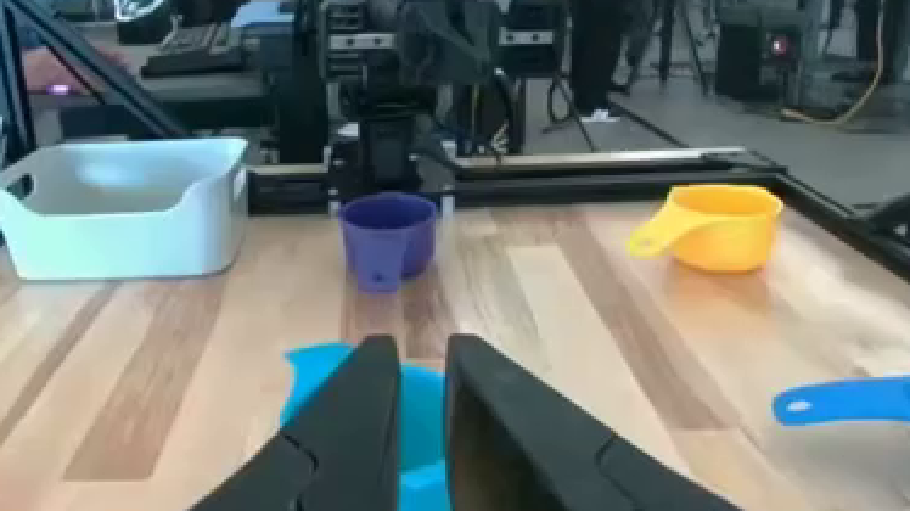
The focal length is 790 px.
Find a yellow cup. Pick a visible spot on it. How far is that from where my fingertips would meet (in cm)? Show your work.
Where the fingertips would meet: pixel (424, 371), depth ≈ 10.9 cm
Yellow cup: pixel (714, 220), depth ≈ 57.5 cm
Ahead = object depth - fingertip depth = 57.5 - 10.9 = 46.6 cm
Right of the fingertips ≈ 25.7 cm
Down from the fingertips ≈ -3.1 cm
Distance = √(ahead² + right² + down²) = √(46.6² + 25.7² + (-3.1)²) = 53.3 cm
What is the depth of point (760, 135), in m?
4.406
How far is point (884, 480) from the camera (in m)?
0.363
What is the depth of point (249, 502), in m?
0.062
